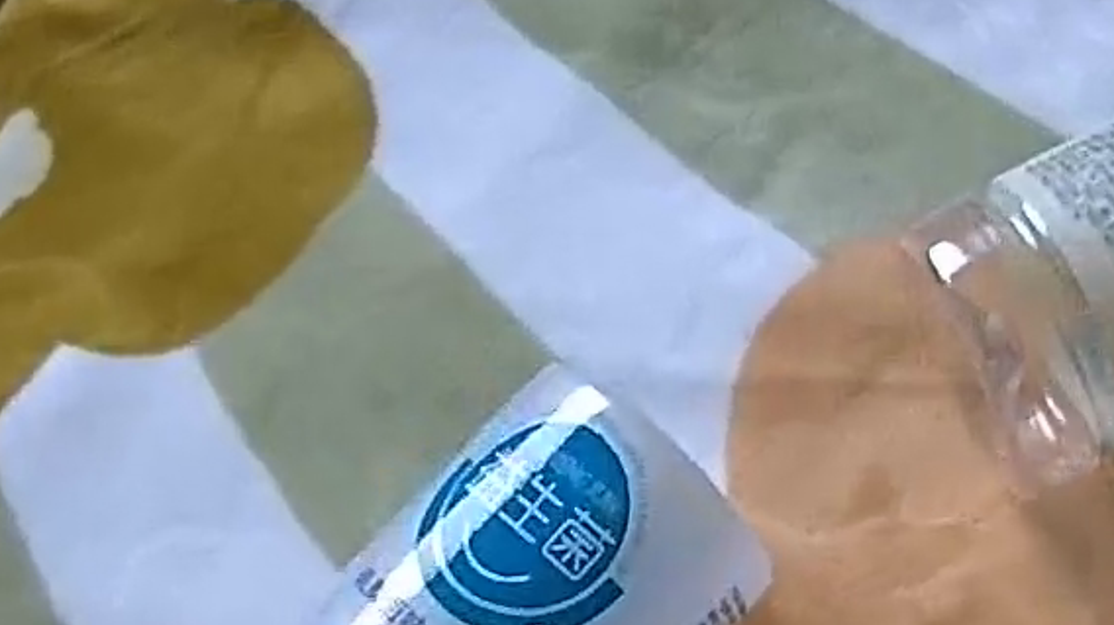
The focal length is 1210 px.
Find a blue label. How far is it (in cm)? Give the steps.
Location: (528, 528)
Edges: (421, 544), (635, 517)
Size in the image = √((635 − 421)² + (544 − 517)²) = 216 px
Actual size ≈ 3.7 cm
Distance from the camera = focal length × actual size ÷ size in the image = 1210 × 3.7 ÷ 216 = 20.7 cm
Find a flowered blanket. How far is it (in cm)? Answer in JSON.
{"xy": [59, 261], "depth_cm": 35.9}
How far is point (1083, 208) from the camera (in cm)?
20.6
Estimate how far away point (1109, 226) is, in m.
0.202
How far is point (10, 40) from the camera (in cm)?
41.2
